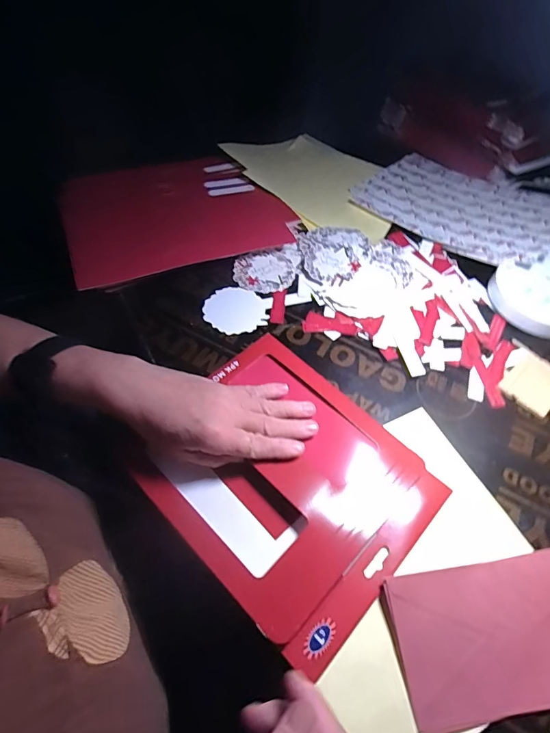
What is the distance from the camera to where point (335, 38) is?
1.815 ft

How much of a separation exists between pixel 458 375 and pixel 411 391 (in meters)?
0.063

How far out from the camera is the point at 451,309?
488 millimetres

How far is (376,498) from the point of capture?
34.9 centimetres

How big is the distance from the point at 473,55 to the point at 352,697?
0.859m

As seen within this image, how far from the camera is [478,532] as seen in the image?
1.130 feet

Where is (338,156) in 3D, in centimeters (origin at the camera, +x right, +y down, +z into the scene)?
(10.4, -34.3, 66.8)

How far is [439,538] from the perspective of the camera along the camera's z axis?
13.25 inches

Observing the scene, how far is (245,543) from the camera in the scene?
31.9 centimetres

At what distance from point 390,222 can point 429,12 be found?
0.299 metres

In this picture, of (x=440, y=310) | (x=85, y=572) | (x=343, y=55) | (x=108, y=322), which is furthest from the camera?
(x=343, y=55)

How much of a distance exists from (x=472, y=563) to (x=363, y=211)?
0.475 metres

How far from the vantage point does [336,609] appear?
0.983 ft

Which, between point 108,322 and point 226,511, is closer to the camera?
point 226,511

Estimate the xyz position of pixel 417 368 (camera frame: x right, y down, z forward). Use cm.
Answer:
(15.1, 0.2, 43.1)

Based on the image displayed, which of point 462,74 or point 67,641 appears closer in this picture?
point 67,641

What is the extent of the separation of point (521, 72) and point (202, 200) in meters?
0.589

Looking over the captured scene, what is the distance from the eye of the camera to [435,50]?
64.1 centimetres

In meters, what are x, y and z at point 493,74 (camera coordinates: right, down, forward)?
(0.366, -0.488, 0.682)

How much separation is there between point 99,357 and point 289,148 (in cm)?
52.1

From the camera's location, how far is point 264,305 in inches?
18.83

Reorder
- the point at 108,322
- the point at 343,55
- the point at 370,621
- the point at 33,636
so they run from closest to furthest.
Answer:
the point at 33,636 < the point at 370,621 < the point at 108,322 < the point at 343,55

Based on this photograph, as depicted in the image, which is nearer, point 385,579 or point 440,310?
point 385,579
